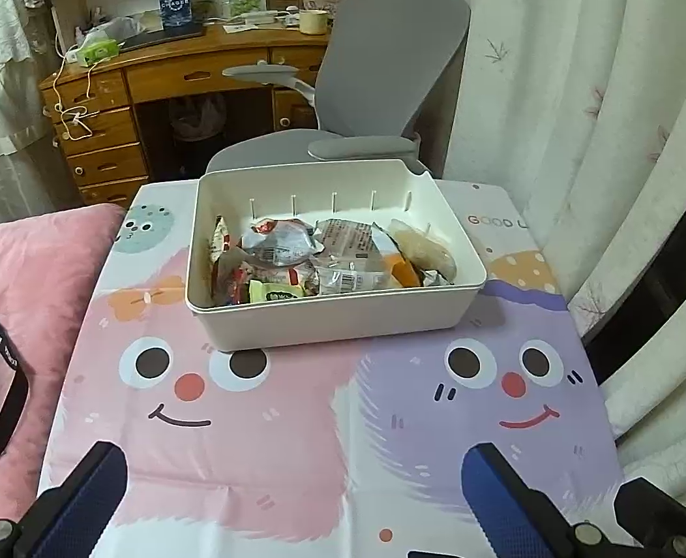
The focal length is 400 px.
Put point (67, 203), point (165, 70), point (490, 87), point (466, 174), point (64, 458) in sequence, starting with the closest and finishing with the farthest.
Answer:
point (64, 458) < point (490, 87) < point (466, 174) < point (165, 70) < point (67, 203)

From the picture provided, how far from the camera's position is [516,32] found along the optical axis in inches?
20.81

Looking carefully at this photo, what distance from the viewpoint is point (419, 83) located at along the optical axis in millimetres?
797

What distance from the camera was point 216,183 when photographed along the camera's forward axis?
52.4cm

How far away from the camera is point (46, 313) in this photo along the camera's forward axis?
58.8cm

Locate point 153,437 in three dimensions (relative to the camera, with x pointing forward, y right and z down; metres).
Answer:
(0.350, -0.190, 0.158)

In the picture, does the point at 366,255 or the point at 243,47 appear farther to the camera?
the point at 243,47

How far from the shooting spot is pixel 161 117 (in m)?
1.456

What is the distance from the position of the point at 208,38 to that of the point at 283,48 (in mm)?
295

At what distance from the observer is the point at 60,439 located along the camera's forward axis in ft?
1.087

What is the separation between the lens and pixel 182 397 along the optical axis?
0.385 metres

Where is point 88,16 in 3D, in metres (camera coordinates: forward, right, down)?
(1.209, -1.028, -1.207)

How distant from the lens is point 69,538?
6.0 centimetres

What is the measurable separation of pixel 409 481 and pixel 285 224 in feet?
1.060

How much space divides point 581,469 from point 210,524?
15.75 inches

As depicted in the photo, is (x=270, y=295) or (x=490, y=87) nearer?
(x=270, y=295)

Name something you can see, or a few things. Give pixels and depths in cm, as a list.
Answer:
- worktop (292,465): 34.8 cm

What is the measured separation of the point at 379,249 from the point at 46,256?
2.272 ft
